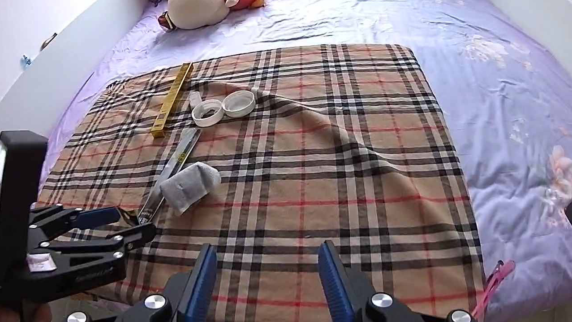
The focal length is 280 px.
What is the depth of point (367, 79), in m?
0.32
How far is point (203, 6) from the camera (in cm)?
106.5
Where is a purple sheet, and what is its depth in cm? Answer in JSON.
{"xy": [356, 2], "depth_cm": 103.5}
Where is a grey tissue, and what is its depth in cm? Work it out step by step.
Location: (199, 178)
Edge pixels: (167, 201), (212, 167)
Span in the image = sqrt((212 - 167)^2 + (201 - 167)^2) = 56 px
Physical span ≈ 5.5 cm
Depth = focal length * physical span / span in the image = 280 * 5.5 / 56 = 27.5 cm
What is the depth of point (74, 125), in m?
0.88
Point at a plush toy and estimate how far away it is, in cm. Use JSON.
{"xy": [199, 2], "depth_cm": 104.7}
